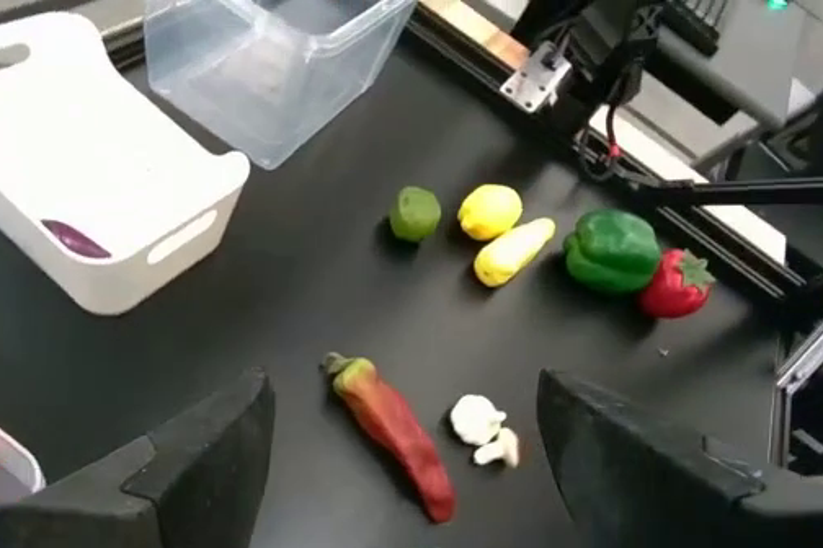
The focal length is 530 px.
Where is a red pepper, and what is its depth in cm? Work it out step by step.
Position in the image: (379, 408)
Opposite edges: (339, 355), (453, 506)
Apparent size = √((453 − 339)² + (506 − 355)²) = 189 px
Physical size ≈ 13.1 cm
Distance = focal length × physical size ÷ apparent size = 530 × 13.1 ÷ 189 = 36.7 cm
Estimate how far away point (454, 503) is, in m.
0.36
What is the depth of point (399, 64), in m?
0.65
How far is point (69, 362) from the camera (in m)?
0.34
